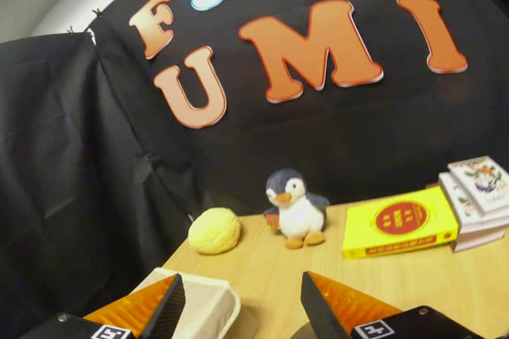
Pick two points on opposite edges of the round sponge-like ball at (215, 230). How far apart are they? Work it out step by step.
Physical span ≈ 15.1 cm
Edge pixels: (189, 230), (240, 230)
Span in pixels = 240 − 189 = 51 px
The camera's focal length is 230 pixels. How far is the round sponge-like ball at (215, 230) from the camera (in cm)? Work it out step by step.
Depth = focal length × physical span ÷ span in pixels = 230 × 15.1 ÷ 51 = 68.1 cm
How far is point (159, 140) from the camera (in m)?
1.050
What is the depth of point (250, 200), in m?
0.996
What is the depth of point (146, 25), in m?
0.728
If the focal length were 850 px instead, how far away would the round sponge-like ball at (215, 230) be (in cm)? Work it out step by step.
Depth = focal length × physical span ÷ span in pixels = 850 × 15.1 ÷ 51 = 251.7 cm
